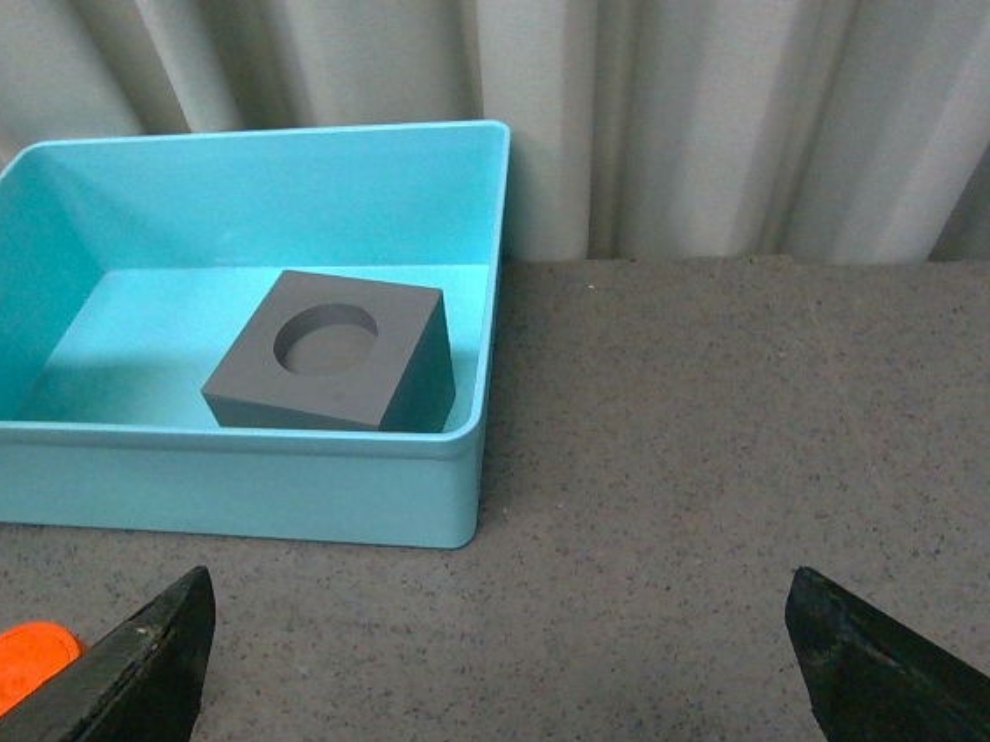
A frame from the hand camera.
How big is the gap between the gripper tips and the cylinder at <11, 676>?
9 inches
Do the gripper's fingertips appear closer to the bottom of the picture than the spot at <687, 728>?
no
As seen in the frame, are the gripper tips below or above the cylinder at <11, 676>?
above
